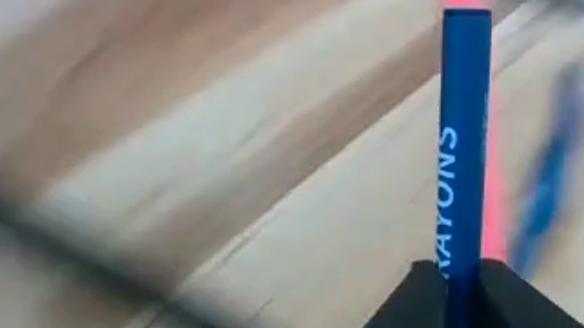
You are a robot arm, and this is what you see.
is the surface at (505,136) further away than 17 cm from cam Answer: Yes.
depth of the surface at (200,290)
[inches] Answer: 7.5
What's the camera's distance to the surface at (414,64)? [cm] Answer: 23.7
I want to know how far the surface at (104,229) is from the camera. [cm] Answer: 18.3
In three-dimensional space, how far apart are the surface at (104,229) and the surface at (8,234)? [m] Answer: 0.023
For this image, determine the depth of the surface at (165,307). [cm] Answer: 18.5
